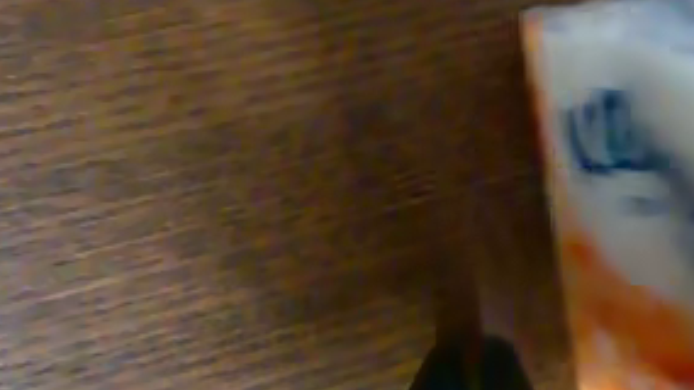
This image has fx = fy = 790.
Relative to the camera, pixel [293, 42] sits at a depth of 8 cm.
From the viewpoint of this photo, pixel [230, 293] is 9 cm away.
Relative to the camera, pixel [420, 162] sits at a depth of 9 cm.
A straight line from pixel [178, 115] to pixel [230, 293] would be 2 cm long.
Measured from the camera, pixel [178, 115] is 8 cm away.
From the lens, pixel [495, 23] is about 9 cm away.
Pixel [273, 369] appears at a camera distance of 10 cm.
